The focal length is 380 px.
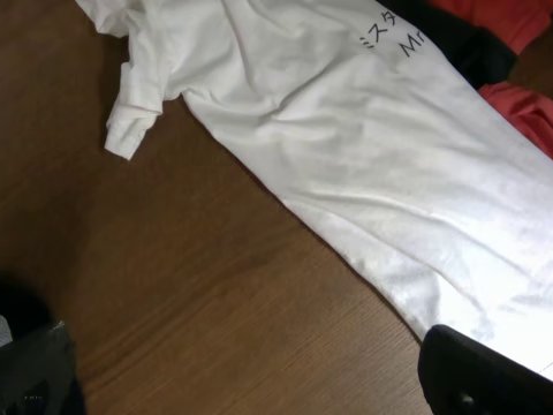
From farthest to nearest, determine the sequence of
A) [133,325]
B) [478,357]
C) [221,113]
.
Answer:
[221,113]
[133,325]
[478,357]

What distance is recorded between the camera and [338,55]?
316 mm

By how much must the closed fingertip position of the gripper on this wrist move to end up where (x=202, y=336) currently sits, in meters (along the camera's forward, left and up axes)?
(0.205, 0.052, -0.070)

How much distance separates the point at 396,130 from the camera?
0.309 metres

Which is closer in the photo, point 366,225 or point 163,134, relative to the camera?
point 366,225

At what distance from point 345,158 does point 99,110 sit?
0.223 meters

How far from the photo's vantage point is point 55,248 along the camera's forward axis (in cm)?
30.4

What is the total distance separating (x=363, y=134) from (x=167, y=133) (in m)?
0.169

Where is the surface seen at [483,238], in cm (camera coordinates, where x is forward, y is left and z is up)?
(30.4, -16.0, -2.4)

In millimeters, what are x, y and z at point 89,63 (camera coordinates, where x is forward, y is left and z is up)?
(337, 176, 135)

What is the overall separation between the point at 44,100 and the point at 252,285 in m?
0.255

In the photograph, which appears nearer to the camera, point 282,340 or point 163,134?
point 282,340

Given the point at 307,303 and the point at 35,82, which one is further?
the point at 35,82

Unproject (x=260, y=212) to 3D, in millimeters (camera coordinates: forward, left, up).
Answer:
(321, 14, -4)

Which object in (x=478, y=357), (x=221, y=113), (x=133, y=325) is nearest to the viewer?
(x=478, y=357)

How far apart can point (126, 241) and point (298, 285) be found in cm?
15.0

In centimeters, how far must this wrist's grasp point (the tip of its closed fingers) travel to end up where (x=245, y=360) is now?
22.3

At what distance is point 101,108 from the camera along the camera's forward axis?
329mm

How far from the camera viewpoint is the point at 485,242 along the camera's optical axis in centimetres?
30.4

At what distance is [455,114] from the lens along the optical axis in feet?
1.030

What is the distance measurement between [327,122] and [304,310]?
155mm

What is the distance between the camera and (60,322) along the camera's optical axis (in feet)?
0.963

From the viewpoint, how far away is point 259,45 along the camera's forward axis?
1.050 feet

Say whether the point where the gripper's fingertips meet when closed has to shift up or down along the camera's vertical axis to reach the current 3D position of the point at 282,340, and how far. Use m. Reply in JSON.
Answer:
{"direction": "down", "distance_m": 0.073}

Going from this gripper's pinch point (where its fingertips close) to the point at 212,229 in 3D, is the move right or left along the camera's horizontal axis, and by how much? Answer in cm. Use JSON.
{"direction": "left", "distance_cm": 4.7}

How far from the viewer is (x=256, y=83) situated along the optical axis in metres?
0.317

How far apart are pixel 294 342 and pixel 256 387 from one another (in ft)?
0.151
